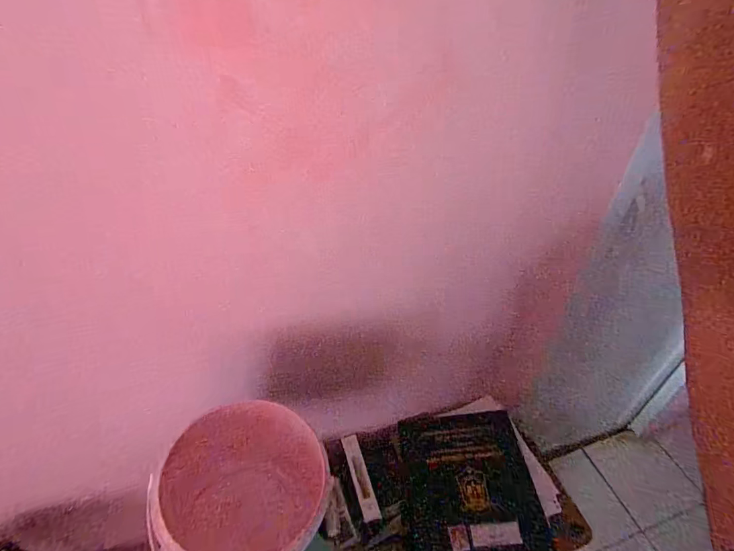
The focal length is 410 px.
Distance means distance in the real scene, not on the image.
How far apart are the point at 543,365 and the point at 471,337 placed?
16.9 cm

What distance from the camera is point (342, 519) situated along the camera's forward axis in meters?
0.84

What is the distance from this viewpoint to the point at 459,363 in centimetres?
100.1

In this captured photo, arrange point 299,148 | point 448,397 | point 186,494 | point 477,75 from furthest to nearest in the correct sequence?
1. point 448,397
2. point 299,148
3. point 477,75
4. point 186,494

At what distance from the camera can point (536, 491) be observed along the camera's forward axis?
85.3 cm

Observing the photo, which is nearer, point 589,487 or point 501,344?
point 589,487

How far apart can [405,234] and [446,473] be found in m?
0.54

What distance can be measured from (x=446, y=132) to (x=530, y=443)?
700 millimetres

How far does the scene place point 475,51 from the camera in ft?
2.53

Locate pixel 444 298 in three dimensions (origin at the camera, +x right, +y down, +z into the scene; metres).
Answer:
(0.188, 0.056, 1.000)

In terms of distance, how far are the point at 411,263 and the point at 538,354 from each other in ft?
1.16

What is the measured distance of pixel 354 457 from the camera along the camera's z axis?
2.942 ft

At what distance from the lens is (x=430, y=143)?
900 mm

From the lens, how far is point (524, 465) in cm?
88.1

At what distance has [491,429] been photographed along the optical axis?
918mm

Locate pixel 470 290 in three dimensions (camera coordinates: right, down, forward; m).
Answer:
(0.247, 0.036, 0.980)

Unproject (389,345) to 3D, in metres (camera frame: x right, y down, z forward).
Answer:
(0.054, 0.173, 1.011)

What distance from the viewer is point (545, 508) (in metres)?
0.84

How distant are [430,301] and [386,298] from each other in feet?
0.35

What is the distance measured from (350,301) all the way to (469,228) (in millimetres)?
328

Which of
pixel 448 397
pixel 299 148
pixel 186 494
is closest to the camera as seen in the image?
pixel 186 494

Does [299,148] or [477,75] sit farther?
[299,148]

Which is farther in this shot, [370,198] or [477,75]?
[370,198]
